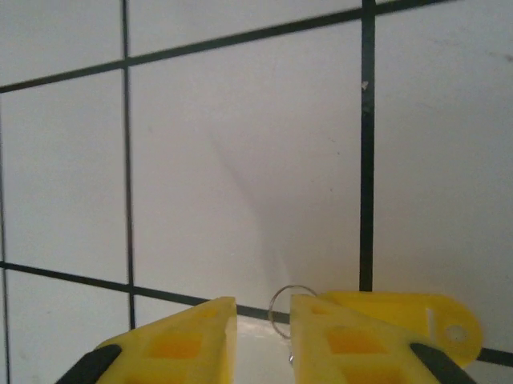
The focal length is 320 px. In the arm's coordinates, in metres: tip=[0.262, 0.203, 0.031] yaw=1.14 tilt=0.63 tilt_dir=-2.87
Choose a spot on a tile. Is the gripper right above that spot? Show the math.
Tile: at (241, 161)
Where the gripper would land: (286, 293)
Offset right in the picture ~ -0.015 m
Offset up in the picture ~ 0.047 m
Picture right, in the arm's axes = (cos(yaw), sin(yaw)) = (cos(1.14), sin(1.14)) = (0.418, 0.909)
Picture up, in the arm's axes = (-sin(yaw), cos(yaw)) = (-0.909, 0.418)
Move = offset right * picture right + offset up * picture up = -0.015 * (0.418, 0.909) + 0.047 * (-0.909, 0.418) = (-0.049, 0.006) m
New position = tip + move = (0.262, 0.203) + (-0.049, 0.006) = (0.213, 0.209) m
Length of the move = sqrt((-0.049)**2 + 0.006**2) = 0.049 m
Lined up (within 0.02 m)? 0.049 >= 0.02, so no
